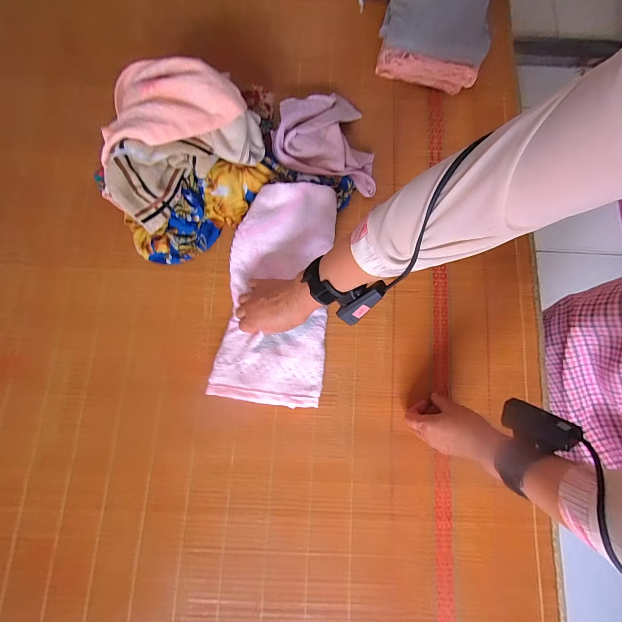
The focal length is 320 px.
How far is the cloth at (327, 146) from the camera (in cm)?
56.9
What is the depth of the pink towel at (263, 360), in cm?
51.6
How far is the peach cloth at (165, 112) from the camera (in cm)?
46.9
